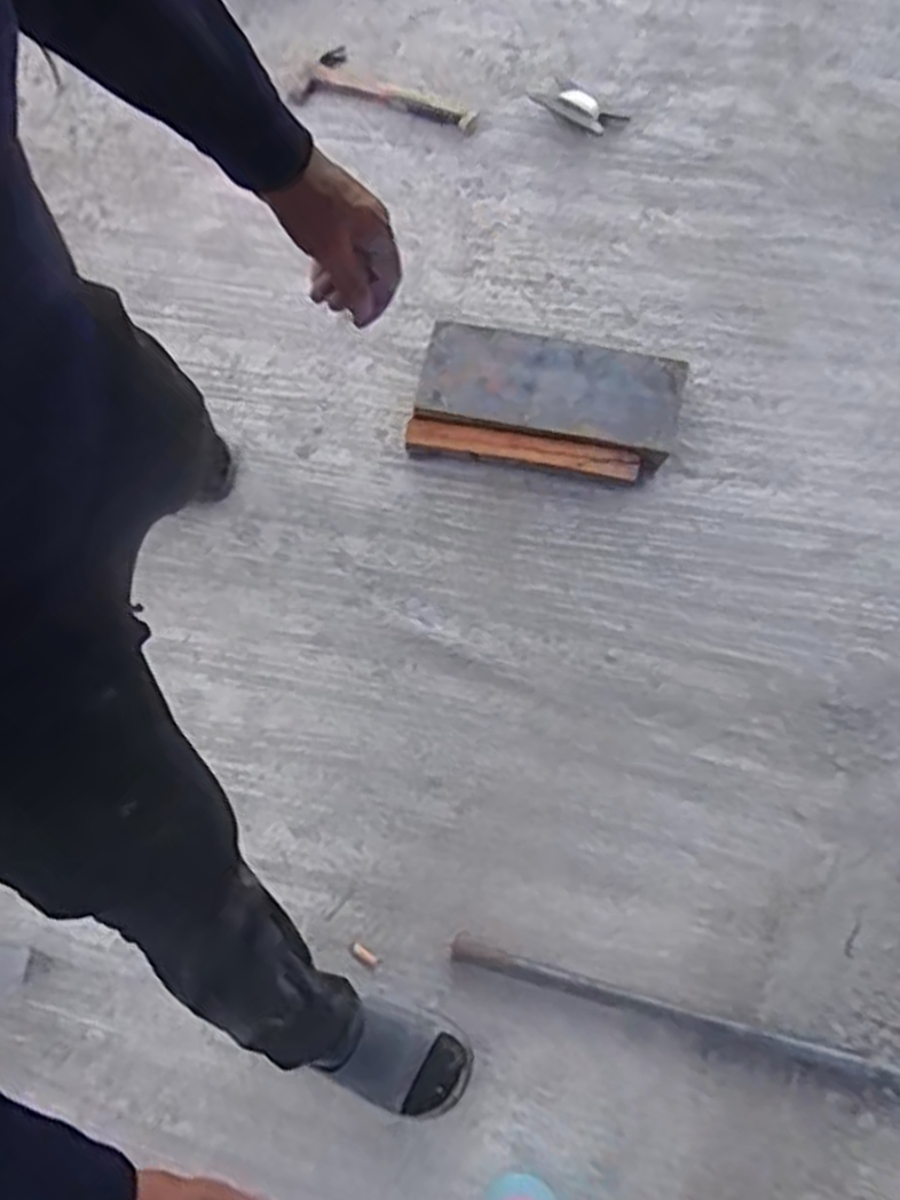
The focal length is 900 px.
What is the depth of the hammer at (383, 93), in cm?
147.2
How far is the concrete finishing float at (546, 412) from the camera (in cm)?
125.8
